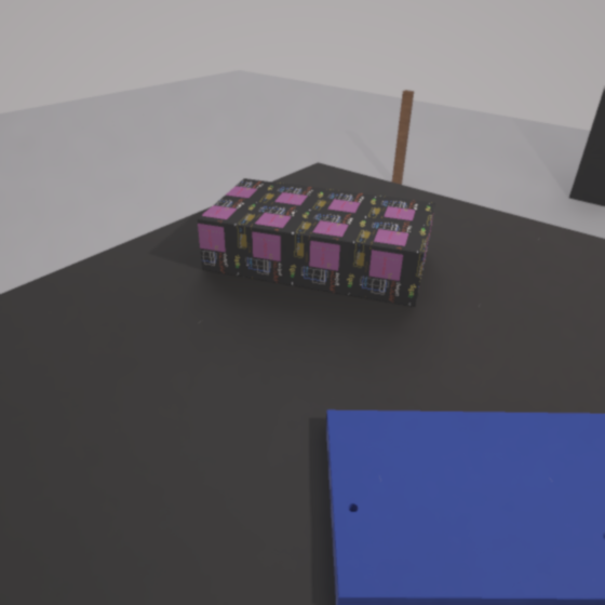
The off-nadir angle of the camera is 57°.
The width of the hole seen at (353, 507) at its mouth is 0.6 centimeters.
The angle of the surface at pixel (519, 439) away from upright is 90°.
